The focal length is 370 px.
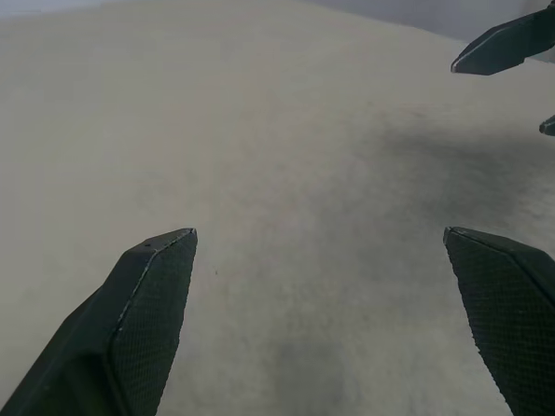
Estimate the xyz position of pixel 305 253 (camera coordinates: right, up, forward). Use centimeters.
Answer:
(1.6, -2.6, 20.8)

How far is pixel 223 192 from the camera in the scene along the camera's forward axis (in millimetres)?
246

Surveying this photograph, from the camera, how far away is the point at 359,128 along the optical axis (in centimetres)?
32.5

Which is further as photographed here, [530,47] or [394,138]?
[394,138]

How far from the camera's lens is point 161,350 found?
7.6cm

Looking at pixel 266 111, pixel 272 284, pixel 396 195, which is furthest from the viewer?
pixel 266 111

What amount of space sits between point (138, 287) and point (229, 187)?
18.4 centimetres

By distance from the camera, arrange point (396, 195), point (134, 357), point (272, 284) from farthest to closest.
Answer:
1. point (396, 195)
2. point (272, 284)
3. point (134, 357)

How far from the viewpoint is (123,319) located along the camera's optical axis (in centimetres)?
6.2

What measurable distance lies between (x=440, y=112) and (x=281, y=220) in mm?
227

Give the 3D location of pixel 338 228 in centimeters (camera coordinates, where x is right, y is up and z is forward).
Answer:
(3.7, -1.3, 22.5)

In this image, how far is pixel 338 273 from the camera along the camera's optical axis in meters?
0.20

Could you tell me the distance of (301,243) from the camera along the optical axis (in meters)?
0.21

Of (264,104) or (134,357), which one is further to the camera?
(264,104)

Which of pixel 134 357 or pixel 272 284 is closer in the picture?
pixel 134 357

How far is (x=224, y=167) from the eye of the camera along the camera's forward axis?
0.879ft

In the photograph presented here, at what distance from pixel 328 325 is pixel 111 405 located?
0.13 m

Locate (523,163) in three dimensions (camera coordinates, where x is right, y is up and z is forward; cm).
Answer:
(19.8, 3.6, 29.1)

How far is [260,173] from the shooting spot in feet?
0.87

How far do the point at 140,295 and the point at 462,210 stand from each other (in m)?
0.23

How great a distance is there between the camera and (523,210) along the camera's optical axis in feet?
0.81

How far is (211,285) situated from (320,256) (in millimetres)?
62

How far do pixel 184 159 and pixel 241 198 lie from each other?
0.204 feet
